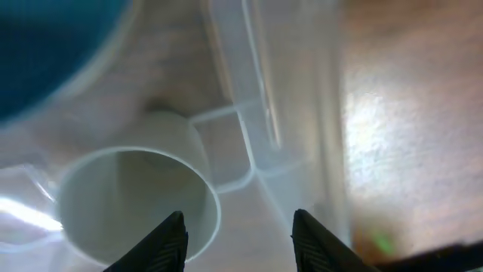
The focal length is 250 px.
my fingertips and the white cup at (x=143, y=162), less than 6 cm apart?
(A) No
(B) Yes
(A)

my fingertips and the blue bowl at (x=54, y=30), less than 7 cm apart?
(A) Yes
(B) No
(B)

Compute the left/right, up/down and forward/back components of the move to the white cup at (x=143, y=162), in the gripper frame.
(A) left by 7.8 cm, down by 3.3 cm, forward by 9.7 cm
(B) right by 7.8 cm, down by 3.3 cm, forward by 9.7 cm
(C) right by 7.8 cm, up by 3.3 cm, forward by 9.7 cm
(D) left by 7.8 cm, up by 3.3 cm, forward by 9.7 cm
(A)

